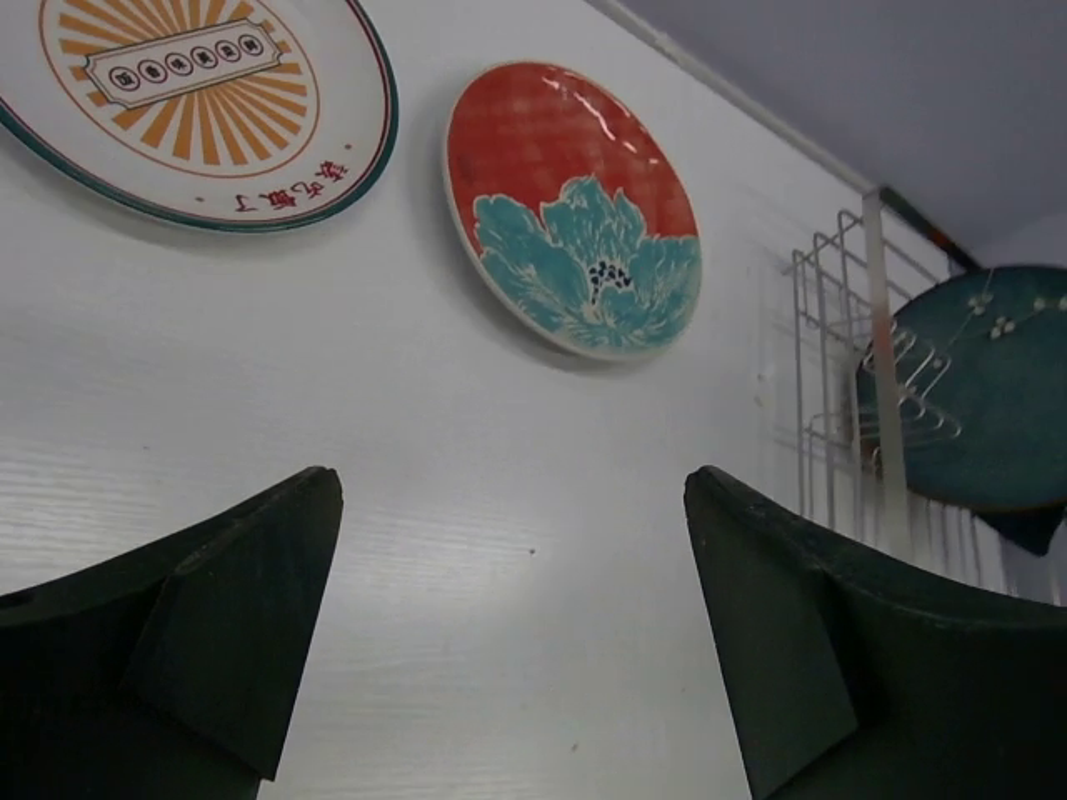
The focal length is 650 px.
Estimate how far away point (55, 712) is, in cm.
6.4
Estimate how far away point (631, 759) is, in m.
0.373
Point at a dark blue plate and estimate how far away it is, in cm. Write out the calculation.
Position in the image: (994, 324)
Edges: (981, 272), (981, 509)
Span in the image = 509 − 272 = 237 px
Real span ≈ 20.2 cm
Depth = focal length × real span / span in the image = 650 × 20.2 / 237 = 55.4 cm
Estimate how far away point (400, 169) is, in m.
0.385
